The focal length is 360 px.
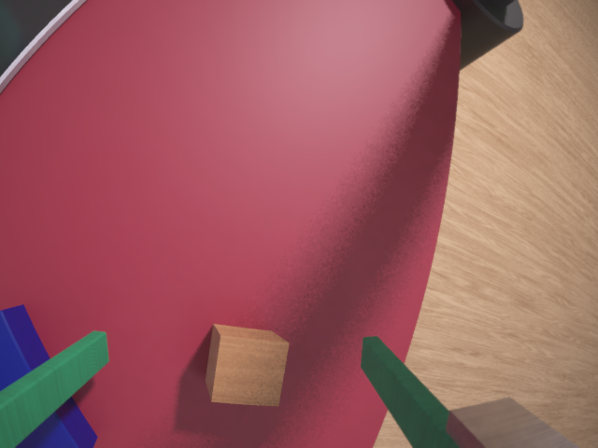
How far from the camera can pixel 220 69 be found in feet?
0.567

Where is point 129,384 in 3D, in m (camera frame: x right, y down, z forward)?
(-0.077, 0.075, 0.142)

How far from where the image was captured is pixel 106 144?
15.0 cm

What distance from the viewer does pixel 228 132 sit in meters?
0.171

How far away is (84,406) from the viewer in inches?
5.22

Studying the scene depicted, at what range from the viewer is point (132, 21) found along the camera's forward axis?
6.27 inches

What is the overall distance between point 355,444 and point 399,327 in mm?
72

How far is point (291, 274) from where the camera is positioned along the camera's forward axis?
0.173 m

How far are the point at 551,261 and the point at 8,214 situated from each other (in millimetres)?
1801

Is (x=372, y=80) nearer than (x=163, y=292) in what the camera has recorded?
No

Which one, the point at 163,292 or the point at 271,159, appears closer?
the point at 163,292

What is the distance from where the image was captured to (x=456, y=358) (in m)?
1.120

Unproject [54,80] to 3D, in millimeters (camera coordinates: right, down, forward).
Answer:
(-122, -74, 143)

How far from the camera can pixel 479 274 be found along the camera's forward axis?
1.188 meters

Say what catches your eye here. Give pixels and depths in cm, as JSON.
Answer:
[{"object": "block", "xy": [10, 358], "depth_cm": 10.3}, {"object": "cube", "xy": [246, 366], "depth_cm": 13.4}]

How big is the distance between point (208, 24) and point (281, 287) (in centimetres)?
14.7

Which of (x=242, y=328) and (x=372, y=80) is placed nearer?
(x=242, y=328)

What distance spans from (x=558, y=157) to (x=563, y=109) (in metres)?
0.364
